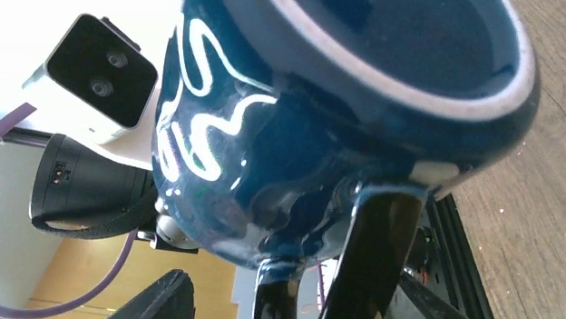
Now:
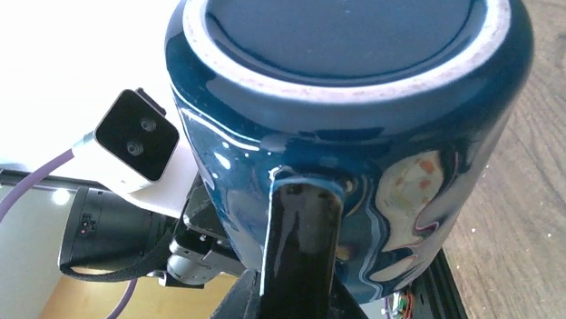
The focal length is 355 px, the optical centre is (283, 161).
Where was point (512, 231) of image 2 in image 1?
[548, 214]
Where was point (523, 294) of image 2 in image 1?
[557, 281]
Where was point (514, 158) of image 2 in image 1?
[558, 136]
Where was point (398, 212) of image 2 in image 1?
moved
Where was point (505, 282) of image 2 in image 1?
[536, 266]
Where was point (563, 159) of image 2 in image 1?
out of view
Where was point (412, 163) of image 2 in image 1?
moved
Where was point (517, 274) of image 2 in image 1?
[551, 259]
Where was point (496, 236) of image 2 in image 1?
[528, 218]
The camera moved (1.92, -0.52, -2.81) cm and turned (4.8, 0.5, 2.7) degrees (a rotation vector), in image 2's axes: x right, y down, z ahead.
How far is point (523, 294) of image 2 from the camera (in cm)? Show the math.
Match in image 1: (557, 281)
Lens distortion: small
Without the rotation = (557, 281) rotated by (-4.8, -0.5, -2.7) degrees = (567, 301)
Disparity in x = 567 - 523 = 44 px
Pixels from centre = 567 - 283 = 284 px
Depth = (focal length × move right - pixels from centre × move ahead) / disparity = (355 × 1.92 - 284 × (-2.81)) / 44 = (681.6 - (-798.04)) / 44 = 1479.64 / 44 = 33.6 cm
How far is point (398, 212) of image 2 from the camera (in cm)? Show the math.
Match in image 1: it moved, so can't triangulate
Depth by eye ≈ 8.7 cm
